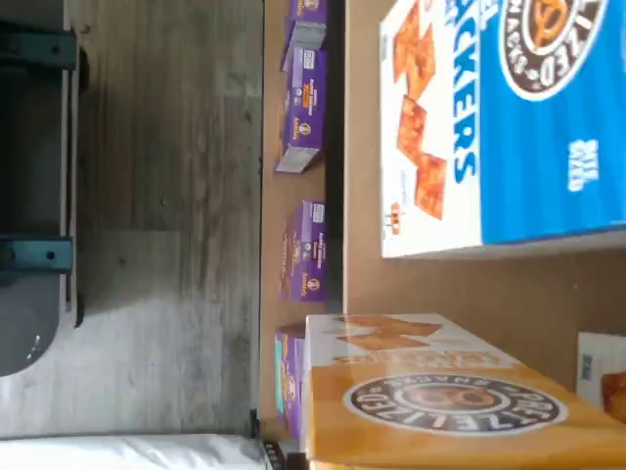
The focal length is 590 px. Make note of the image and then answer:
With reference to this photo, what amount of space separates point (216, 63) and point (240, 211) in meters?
0.268

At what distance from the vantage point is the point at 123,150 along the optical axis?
1019 millimetres

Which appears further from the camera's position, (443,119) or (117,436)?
(117,436)

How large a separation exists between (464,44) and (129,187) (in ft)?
2.859

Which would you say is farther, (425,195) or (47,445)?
(47,445)

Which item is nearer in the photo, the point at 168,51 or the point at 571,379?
the point at 571,379

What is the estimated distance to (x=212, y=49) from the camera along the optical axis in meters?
1.061

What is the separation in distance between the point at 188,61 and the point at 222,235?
315 millimetres

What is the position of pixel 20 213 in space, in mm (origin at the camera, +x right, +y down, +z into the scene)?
(-346, -37, 682)

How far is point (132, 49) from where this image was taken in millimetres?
1035

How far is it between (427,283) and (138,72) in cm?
84.9

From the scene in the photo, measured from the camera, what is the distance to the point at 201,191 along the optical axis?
1038 millimetres

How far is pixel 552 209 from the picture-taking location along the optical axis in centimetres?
17.2

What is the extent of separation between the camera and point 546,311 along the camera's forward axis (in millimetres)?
361

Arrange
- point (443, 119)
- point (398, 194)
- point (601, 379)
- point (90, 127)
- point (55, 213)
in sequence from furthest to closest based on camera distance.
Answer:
point (90, 127), point (55, 213), point (601, 379), point (398, 194), point (443, 119)

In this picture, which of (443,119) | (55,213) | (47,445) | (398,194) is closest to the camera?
(443,119)

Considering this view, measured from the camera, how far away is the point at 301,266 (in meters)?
0.791

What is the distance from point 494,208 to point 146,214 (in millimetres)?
888

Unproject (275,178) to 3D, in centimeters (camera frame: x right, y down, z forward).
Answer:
(-7.8, -11.4, 99.6)

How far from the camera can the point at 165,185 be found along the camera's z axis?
1.027 metres

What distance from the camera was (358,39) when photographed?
353 millimetres

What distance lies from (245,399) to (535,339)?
2.446 ft

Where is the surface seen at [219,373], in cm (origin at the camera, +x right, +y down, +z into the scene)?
(-17.6, 22.0, 102.0)
